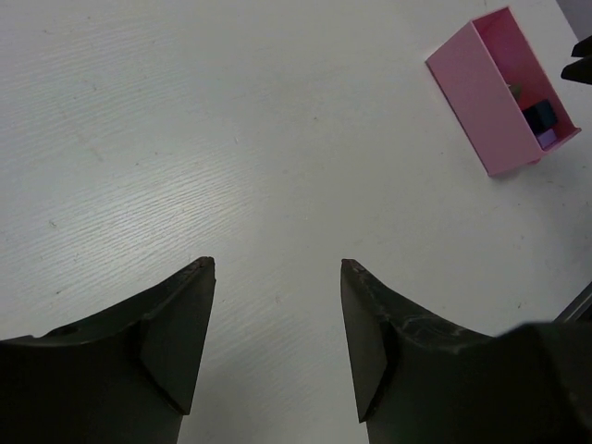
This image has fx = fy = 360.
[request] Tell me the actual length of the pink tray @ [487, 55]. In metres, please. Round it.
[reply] about 0.16 metres
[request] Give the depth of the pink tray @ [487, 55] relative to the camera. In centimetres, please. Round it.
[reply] about 38 centimetres
